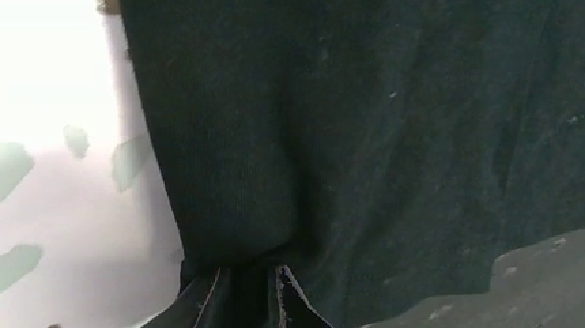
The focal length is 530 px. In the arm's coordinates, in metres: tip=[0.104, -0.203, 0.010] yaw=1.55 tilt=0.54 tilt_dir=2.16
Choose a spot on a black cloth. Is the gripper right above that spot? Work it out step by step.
Black cloth: at (418, 67)
Going straight down, the gripper lands at: (247, 271)
Gap right in the image ≈ 0.053 m
Gap up in the image ≈ 0.051 m
Image right, in the arm's axes = (cos(yaw), sin(yaw)) = (cos(1.55), sin(1.55)) = (0.021, 1.000)
Image up, in the arm's axes = (-sin(yaw), cos(yaw)) = (-1.000, 0.021)
Move = gap right × image right + gap up × image up = 0.053 × (0.021, 1.000) + 0.051 × (-1.000, 0.021) = (-0.050, 0.054) m
New position = tip + move = (0.104, -0.203) + (-0.050, 0.054) = (0.054, -0.149) m
Distance to move = √((-0.050)² + 0.054²) = 0.074 m
Lined up (within 0.02 m)? 0.074 ≥ 0.02, so no
